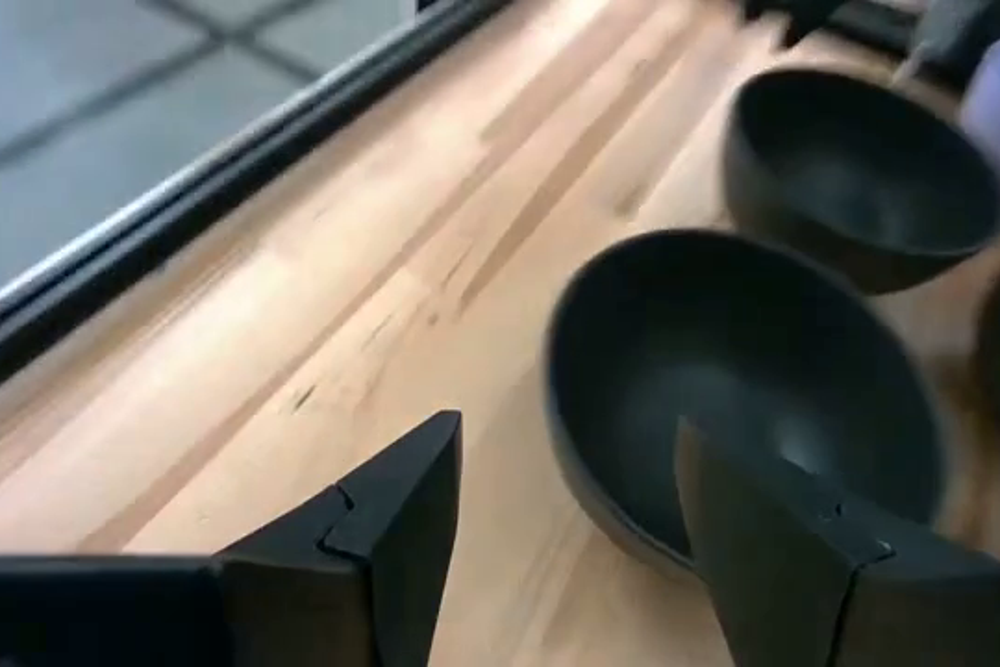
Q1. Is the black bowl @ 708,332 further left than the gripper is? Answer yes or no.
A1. no

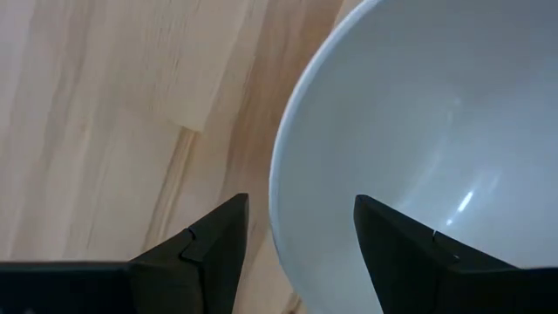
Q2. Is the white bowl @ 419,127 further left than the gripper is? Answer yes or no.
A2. no

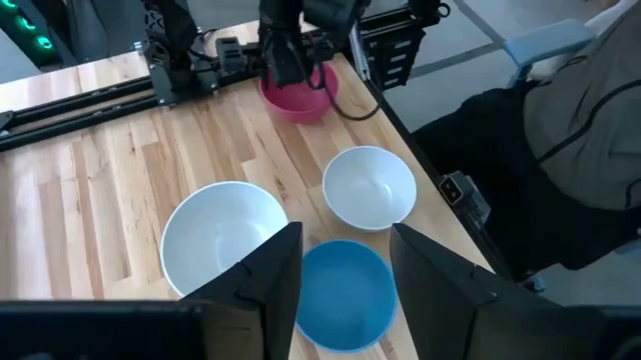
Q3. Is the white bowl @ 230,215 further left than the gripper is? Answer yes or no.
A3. yes

